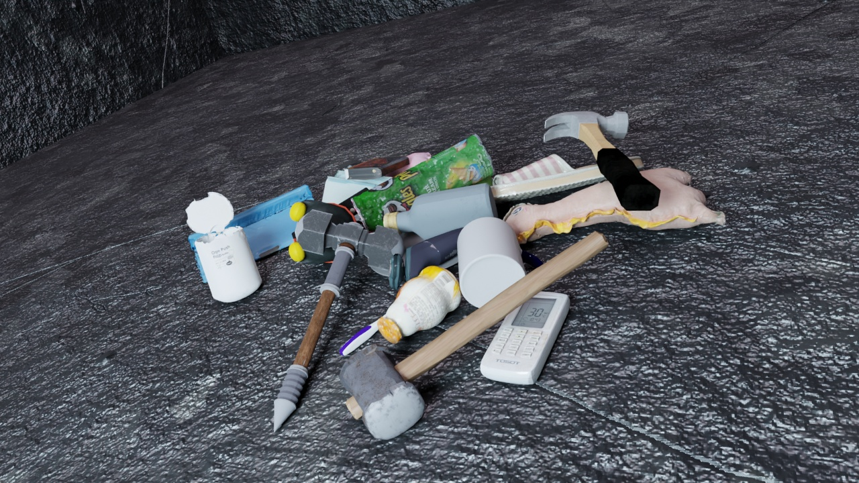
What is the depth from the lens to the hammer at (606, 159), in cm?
83.0
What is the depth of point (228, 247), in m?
0.906
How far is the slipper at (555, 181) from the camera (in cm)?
92.8
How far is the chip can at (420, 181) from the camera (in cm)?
95.6
